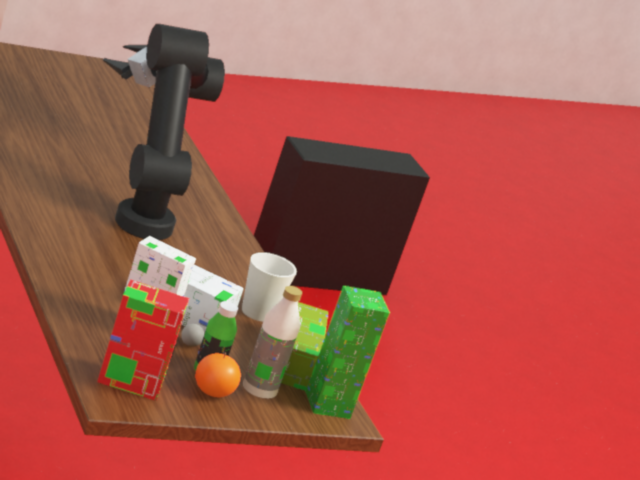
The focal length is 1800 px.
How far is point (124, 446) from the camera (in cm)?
401.4
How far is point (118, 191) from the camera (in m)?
3.610
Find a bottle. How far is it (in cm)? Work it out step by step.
Location: (274, 346)
Endpoints: (257, 396), (294, 287)
Size in pixels = √((294 − 257)² + (396 − 287)²) = 115 px
Physical size ≈ 20.3 cm
Distance = focal length × physical size / size in pixels = 1800 × 20.3 / 115 = 317.7 cm
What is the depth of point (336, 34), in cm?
653.7
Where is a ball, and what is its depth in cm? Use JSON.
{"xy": [192, 335], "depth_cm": 310.7}
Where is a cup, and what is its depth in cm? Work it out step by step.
Location: (266, 284)
Endpoints: (248, 316), (278, 256)
Size in pixels = √((278 − 248)² + (316 − 256)²) = 67 px
Physical size ≈ 12.6 cm
Distance = focal length × physical size / size in pixels = 1800 × 12.6 / 67 = 338.5 cm
